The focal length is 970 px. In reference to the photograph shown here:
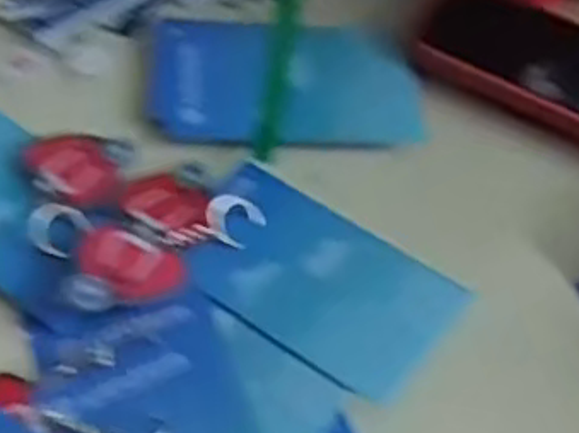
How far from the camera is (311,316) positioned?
0.435 metres

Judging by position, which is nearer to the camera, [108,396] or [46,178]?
[108,396]

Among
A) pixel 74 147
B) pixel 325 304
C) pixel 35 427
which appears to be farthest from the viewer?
pixel 74 147

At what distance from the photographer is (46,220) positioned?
17.66 inches

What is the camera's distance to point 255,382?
406 mm

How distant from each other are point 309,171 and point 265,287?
105mm

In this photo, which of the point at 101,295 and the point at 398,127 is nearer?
the point at 101,295

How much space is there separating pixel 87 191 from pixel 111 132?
0.146 feet

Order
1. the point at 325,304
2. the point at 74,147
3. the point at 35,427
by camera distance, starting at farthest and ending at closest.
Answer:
the point at 74,147 → the point at 325,304 → the point at 35,427

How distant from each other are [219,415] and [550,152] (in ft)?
0.776

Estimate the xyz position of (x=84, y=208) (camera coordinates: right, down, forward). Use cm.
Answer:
(-9.9, -0.4, 46.3)

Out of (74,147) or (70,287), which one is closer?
(70,287)

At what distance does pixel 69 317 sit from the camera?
1.364 ft

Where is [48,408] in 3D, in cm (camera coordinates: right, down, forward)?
(-9.7, 7.8, 39.0)

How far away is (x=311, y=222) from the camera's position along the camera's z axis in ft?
1.560

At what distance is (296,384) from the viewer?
409mm

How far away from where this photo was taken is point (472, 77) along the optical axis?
0.545 metres

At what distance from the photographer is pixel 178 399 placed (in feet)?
1.294

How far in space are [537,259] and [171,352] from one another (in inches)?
7.64

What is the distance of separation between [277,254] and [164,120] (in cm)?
10.0

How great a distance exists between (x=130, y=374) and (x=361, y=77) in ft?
0.750

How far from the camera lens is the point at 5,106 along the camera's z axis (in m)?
0.501

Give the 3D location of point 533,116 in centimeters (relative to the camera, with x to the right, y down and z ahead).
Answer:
(13.1, -5.4, 53.1)
